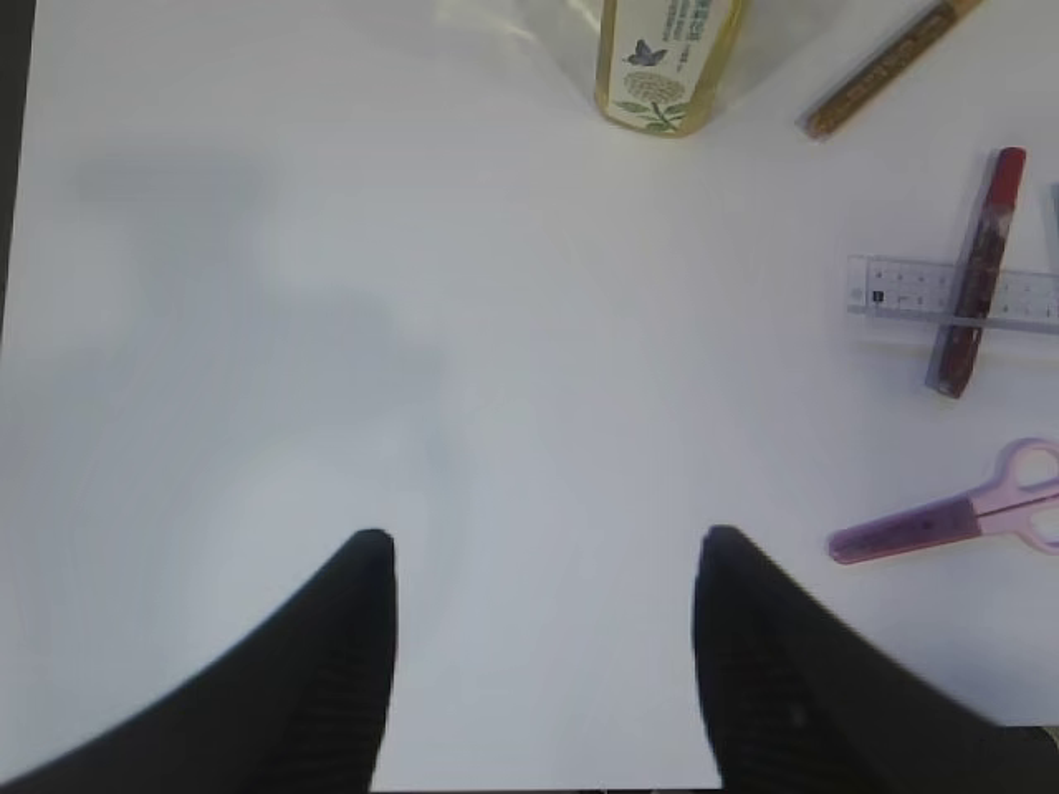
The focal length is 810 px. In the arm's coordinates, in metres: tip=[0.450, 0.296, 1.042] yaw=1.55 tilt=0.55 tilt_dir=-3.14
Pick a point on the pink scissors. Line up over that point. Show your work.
Pink scissors: at (962, 508)
Going straight down, the gripper lands at: (546, 537)
Offset right in the image: about 0.196 m
Offset up in the image: about 0.015 m
Image right, in the arm's axes = (cos(yaw), sin(yaw)) = (cos(1.55), sin(1.55)) = (0.021, 1.000)
Image up, in the arm's axes = (-sin(yaw), cos(yaw)) = (-1.000, 0.021)
Move = offset right * image right + offset up * image up = 0.196 * (0.021, 1.000) + 0.015 * (-1.000, 0.021) = (-0.011, 0.196) m
New position = tip + move = (0.450, 0.296) + (-0.011, 0.196) = (0.439, 0.492) m
Length of the move = sqrt((-0.011)^2 + 0.196^2) = 0.196 m
Already lined up (within 0.02 m)? 0.196 >= 0.02, so no
